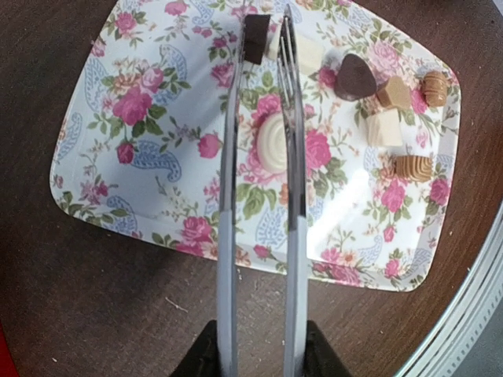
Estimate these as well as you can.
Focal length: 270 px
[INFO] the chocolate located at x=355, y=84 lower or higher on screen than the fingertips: higher
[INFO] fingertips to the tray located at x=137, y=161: 12.3 cm
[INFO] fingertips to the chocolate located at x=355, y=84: 16.0 cm
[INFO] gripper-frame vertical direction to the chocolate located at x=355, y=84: up
